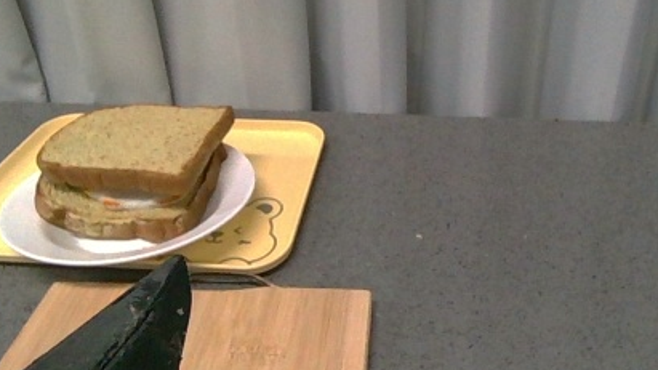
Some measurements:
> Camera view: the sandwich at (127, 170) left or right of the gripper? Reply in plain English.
Aligning the TCP with the sandwich at (127, 170) requires a shift to the left.
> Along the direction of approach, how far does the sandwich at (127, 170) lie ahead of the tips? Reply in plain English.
Measured along the approach axis, the fingertips are short of the sandwich at (127, 170) by 329 mm.
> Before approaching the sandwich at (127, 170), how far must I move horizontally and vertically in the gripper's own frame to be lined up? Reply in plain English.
In the gripper's own frame, pointing the fingers straight at the sandwich at (127, 170) calls for a shift of 207 mm to the left and 201 mm down.
